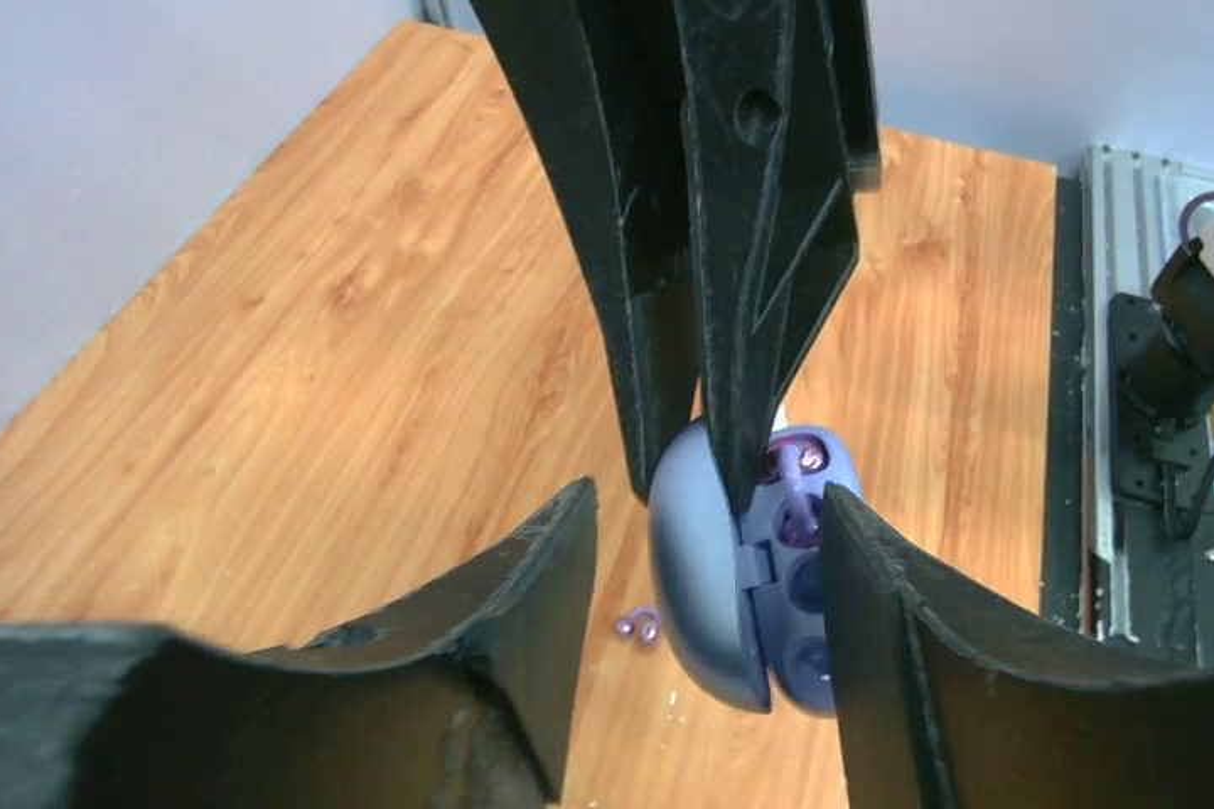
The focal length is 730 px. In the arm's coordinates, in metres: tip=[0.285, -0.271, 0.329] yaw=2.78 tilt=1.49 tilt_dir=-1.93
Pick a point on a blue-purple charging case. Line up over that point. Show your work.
Blue-purple charging case: pixel (739, 582)
Spot straight below the gripper: (707, 496)
Error right in the image ≈ 0.006 m
Error up in the image ≈ -0.016 m
Image right, in the arm's axes = (cos(yaw), sin(yaw)) = (cos(2.78), sin(2.78)) = (-0.935, 0.354)
Image up, in the arm's axes = (-sin(yaw), cos(yaw)) = (-0.354, -0.935)
Move = error right × image right + error up × image up = 0.006 × (-0.935, 0.354) + (-0.016) × (-0.354, -0.935) = (0.000, 0.017) m
Goal = tip + move = (0.285, -0.271) + (0.000, 0.017) = (0.285, -0.254) m
Distance to move = √(0.000² + 0.017²) = 0.017 m
Lined up already (within 0.02 m)? 0.017 < 0.02, so yes
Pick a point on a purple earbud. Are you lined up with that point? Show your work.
Purple earbud: pixel (639, 624)
Spot straight below the gripper: (707, 496)
Error right in the image ≈ -0.042 m
Error up in the image ≈ 0.076 m, after correcting for the viewing angle (in raw pixels, the point is below the landing spot)
Image right, in the arm's axes = (cos(yaw), sin(yaw)) = (cos(2.78), sin(2.78)) = (-0.935, 0.354)
Image up, in the arm's axes = (-sin(yaw), cos(yaw)) = (-0.354, -0.935)
Move = error right × image right + error up × image up = -0.042 × (-0.935, 0.354) + 0.076 × (-0.354, -0.935) = (0.012, -0.086) m
Goal = tip + move = (0.285, -0.271) + (0.012, -0.086) = (0.297, -0.357) m
Distance to move = √(0.012² + (-0.086)²) = 0.087 m
Lined up (within 0.02 m)? 0.087 ≥ 0.02, so no
